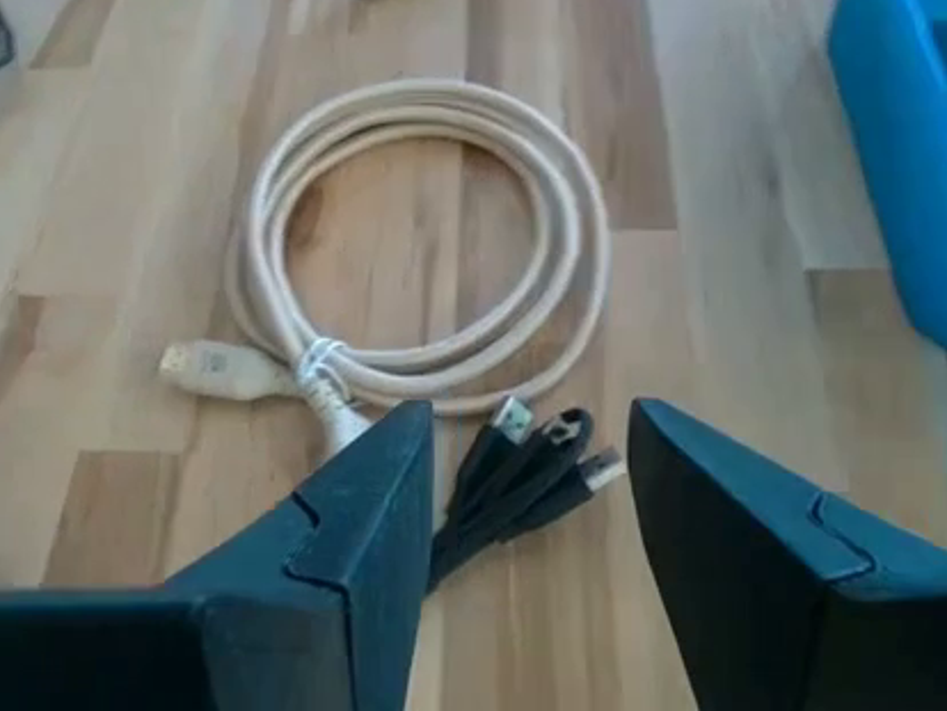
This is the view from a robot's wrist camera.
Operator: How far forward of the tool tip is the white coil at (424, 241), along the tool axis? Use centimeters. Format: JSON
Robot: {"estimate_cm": 19.4}
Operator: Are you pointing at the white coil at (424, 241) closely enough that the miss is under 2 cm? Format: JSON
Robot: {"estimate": false}
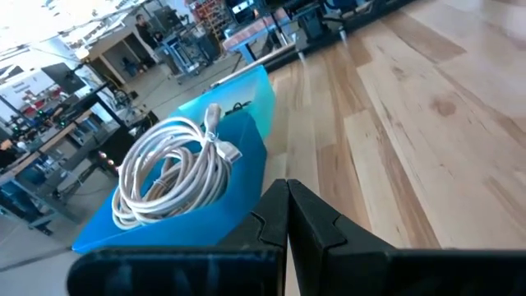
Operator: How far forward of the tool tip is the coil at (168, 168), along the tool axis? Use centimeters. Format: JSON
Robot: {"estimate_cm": 28.9}
